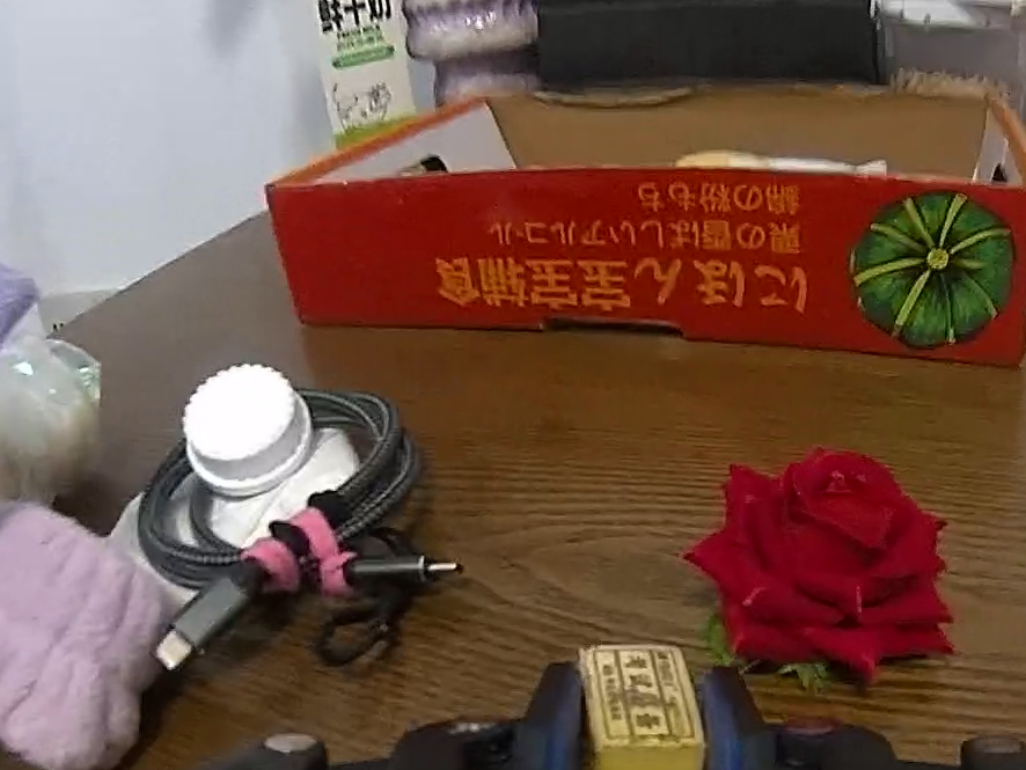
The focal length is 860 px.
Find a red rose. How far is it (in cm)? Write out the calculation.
Pixel: (826, 552)
Edges: (706, 577), (941, 556)
Apparent span = √((941 - 706)² + (577 - 556)²) = 236 px
True span ≈ 5.1 cm
Depth = focal length · true span / apparent span = 860 · 5.1 / 236 = 18.6 cm
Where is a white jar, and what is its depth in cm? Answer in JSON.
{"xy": [247, 431], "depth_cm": 23.8}
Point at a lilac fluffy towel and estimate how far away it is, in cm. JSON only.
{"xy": [38, 633], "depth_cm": 15.4}
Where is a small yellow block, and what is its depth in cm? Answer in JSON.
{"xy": [643, 717], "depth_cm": 15.4}
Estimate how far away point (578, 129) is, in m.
0.525
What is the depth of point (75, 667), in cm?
15.6
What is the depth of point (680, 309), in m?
0.329
